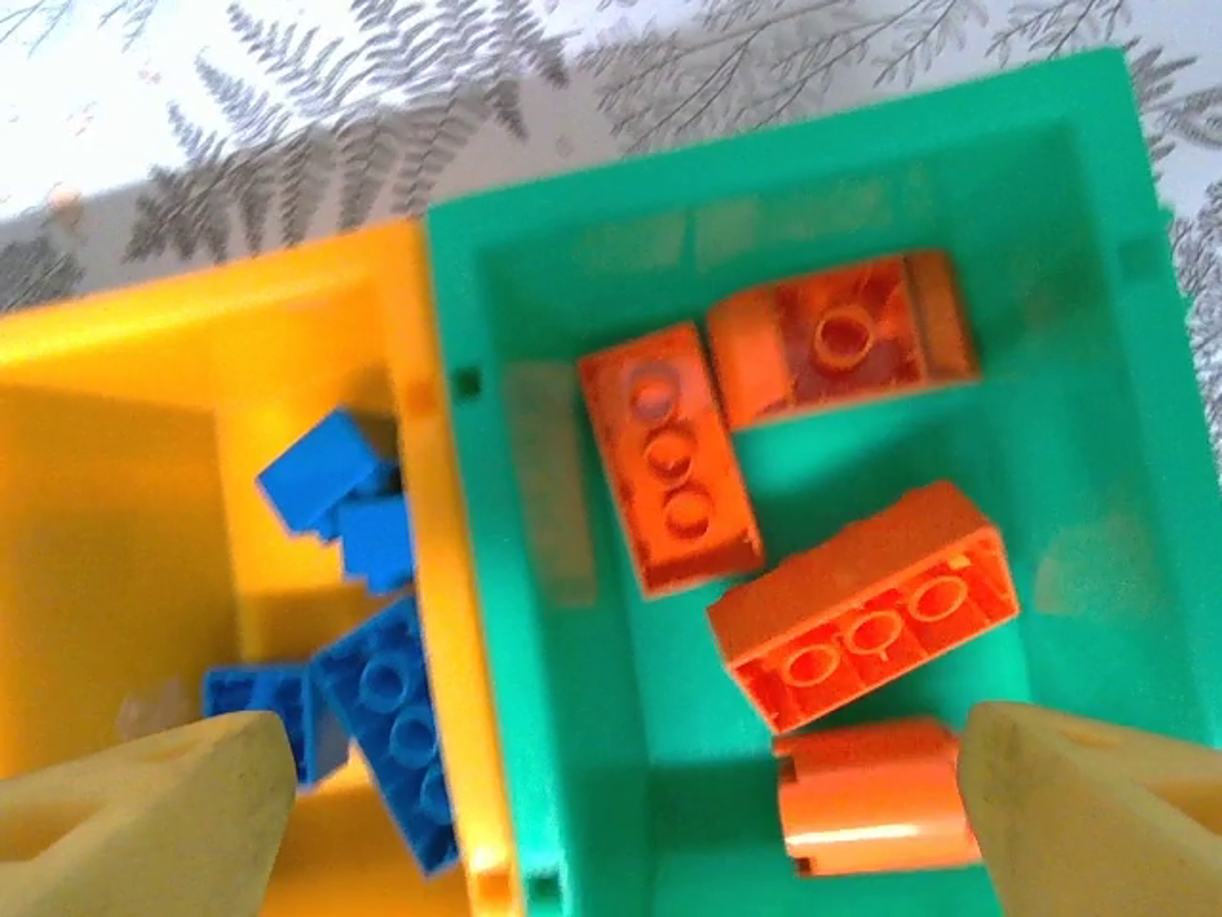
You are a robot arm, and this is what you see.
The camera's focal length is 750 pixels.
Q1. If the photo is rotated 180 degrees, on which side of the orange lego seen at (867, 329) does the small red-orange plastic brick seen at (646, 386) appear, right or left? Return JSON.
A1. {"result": "right"}

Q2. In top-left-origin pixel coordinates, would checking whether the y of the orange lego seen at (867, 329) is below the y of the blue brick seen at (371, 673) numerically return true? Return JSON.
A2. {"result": "yes"}

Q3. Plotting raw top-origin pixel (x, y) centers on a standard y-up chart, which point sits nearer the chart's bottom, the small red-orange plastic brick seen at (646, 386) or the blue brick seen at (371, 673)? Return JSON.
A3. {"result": "the small red-orange plastic brick"}

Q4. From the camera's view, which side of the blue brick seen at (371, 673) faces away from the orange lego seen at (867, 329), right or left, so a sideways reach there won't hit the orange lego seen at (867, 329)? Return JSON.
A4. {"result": "left"}

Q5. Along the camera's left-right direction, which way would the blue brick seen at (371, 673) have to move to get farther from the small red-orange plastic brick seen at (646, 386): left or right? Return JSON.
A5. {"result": "left"}

